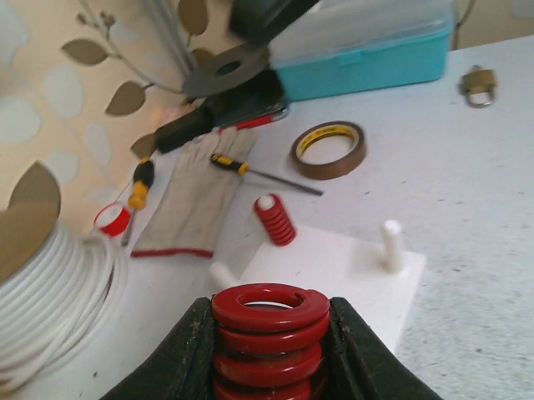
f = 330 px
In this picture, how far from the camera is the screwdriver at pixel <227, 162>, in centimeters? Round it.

I'd estimate 45 cm.

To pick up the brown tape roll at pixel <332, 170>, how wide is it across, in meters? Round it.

0.09 m, roughly.

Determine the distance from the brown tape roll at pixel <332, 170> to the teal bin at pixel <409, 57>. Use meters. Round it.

I'd say 0.21 m.

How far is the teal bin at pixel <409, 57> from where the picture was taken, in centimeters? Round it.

Somewhere near 45 cm.

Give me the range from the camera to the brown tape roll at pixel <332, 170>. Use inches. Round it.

I'd estimate 16 in.

